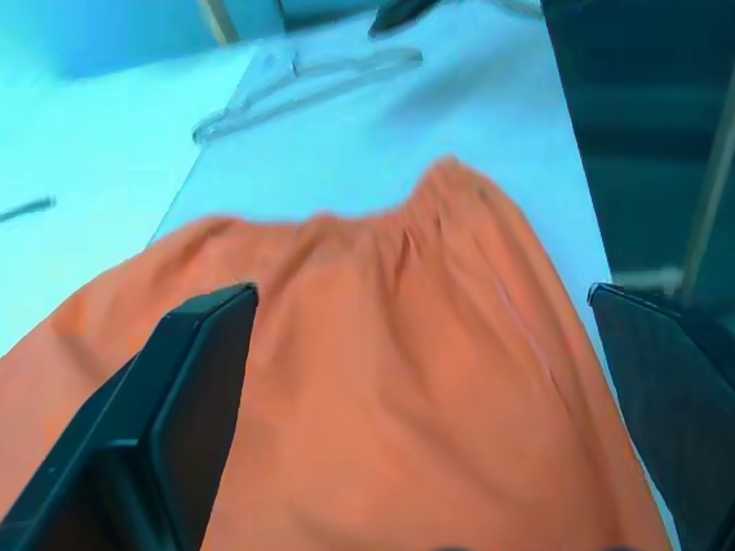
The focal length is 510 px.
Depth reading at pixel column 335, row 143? 48.5 centimeters
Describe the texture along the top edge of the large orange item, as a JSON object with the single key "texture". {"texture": "gathered"}
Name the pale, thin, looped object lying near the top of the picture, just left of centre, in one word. Hanger
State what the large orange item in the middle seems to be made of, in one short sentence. It seems to be made of soft fabric.
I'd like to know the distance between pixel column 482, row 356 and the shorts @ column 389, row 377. 4.9 centimeters
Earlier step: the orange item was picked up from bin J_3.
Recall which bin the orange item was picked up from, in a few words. Bin J_3
